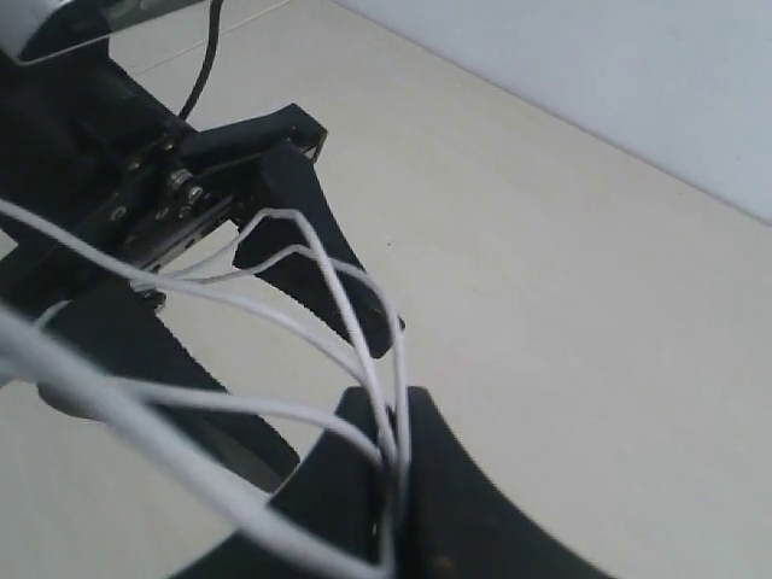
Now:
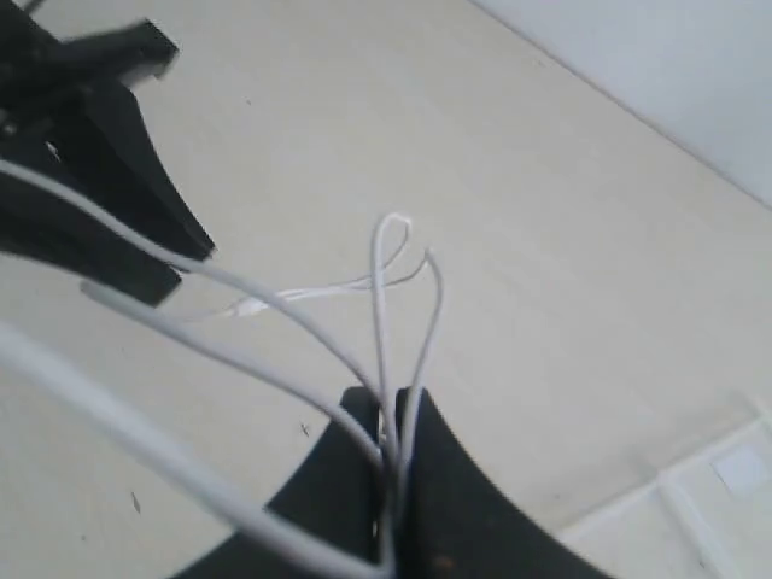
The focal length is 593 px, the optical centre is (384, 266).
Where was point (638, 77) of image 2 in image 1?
out of view
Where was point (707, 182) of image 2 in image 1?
out of view
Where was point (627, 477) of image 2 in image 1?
out of view
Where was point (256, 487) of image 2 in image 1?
out of view
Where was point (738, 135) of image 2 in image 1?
out of view
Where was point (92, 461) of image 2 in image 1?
out of view
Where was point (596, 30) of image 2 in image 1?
[742, 161]
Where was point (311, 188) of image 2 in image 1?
[451, 327]
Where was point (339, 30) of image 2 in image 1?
[472, 178]
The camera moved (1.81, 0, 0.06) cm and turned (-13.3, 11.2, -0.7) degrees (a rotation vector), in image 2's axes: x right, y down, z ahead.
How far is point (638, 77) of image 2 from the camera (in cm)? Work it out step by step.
Same point in image 1: out of view, so can't triangulate
Depth by eye ~ 50.5 cm
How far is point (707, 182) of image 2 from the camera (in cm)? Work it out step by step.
Same point in image 1: out of view, so can't triangulate
Depth by eye ~ 50.6 cm
